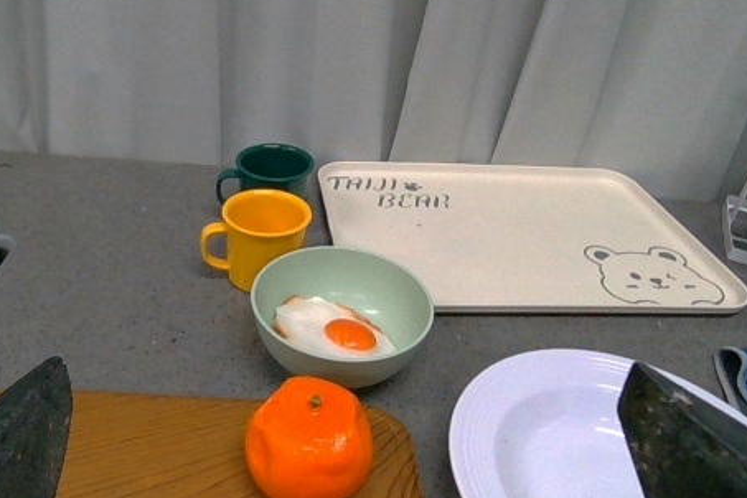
Query: What's the range from the camera to the plate at (563, 485), in centimetres? Roughly is fine. Reply in plain English.
Result: Seen from the camera, the plate at (563, 485) lies at a depth of 41 centimetres.
Query: Should you shift left or right to be lined up with the plate at (563, 485)? Reply in plain English.
Result: The plate at (563, 485) is positioned to the gripper's right.
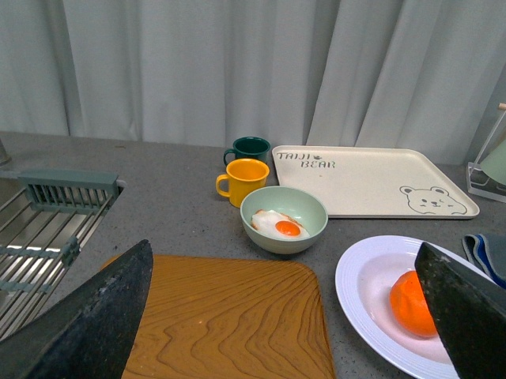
Query: What's the range from the camera to the plate at (356, 276), in centimetres? Roughly is fine. Reply in plain English.
Result: Seen from the camera, the plate at (356, 276) lies at a depth of 42 centimetres.
Query: Should you shift left or right to be lined up with the plate at (356, 276)? Reply in plain English.
Result: The plate at (356, 276) is positioned to the gripper's right.
